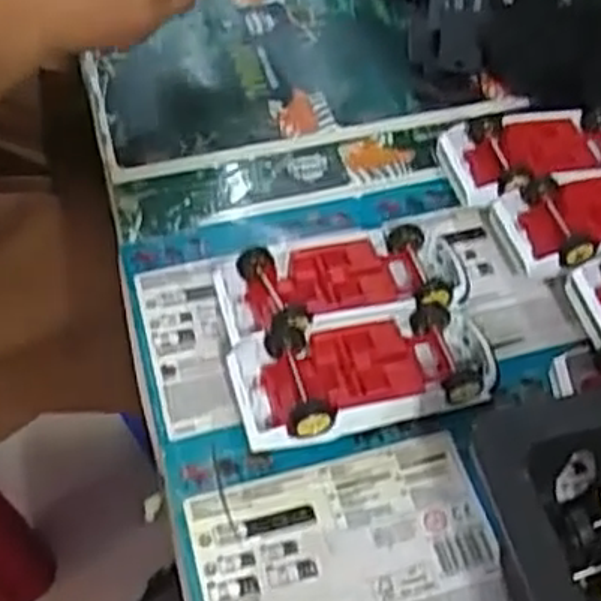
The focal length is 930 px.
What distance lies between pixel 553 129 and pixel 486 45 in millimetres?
96

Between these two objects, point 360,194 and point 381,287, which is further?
point 360,194

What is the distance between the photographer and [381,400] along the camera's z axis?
43.7 centimetres

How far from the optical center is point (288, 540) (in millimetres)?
432

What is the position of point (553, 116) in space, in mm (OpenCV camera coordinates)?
(157, -114, 571)

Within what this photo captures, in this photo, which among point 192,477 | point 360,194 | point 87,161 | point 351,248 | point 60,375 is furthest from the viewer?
point 87,161

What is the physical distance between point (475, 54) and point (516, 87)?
0.035 m

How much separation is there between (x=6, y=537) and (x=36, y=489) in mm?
84

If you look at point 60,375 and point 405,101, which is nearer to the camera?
point 405,101

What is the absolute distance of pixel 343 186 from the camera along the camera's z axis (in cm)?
57.0

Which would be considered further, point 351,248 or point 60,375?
point 60,375

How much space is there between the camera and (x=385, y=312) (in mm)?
474

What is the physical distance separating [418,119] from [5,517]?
775 millimetres

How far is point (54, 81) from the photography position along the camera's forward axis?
0.933 m

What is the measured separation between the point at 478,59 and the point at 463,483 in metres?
0.305

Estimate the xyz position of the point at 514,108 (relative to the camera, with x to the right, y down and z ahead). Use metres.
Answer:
(0.138, -0.124, 0.595)

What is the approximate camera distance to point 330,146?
59.3 cm

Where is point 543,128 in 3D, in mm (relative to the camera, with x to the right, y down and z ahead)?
(148, -105, 560)

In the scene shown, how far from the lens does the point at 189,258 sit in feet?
1.754

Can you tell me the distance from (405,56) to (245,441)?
314 millimetres

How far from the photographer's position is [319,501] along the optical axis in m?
0.443

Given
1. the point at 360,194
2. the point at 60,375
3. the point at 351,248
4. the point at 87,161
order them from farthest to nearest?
the point at 87,161
the point at 60,375
the point at 360,194
the point at 351,248

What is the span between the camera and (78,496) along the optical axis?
3.925ft
